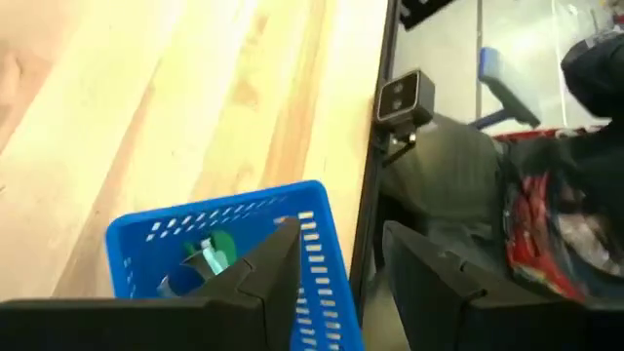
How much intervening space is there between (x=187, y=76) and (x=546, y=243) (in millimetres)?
681

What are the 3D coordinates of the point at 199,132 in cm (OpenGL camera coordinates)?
(-7.6, 3.1, -20.7)

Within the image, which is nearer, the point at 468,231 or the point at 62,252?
the point at 62,252

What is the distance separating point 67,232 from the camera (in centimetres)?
15.8

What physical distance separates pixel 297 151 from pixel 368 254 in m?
0.110

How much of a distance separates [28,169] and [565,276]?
75.1cm

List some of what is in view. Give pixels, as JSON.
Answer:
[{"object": "blue basket", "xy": [214, 216]}]

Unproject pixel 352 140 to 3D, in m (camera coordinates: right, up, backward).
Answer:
(0.035, 0.035, -0.294)

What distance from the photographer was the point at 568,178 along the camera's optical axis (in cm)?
59.3

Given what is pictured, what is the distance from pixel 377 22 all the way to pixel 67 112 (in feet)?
0.996

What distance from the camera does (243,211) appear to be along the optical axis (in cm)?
18.9

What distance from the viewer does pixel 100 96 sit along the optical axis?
17.6 cm

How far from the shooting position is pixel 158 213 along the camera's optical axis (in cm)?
13.7

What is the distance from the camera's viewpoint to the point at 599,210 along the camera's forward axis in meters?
0.545

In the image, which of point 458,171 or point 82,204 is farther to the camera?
point 458,171

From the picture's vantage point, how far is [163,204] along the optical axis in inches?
7.37

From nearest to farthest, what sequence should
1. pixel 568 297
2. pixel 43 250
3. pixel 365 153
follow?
pixel 43 250 → pixel 365 153 → pixel 568 297

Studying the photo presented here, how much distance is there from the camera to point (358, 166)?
0.961 feet
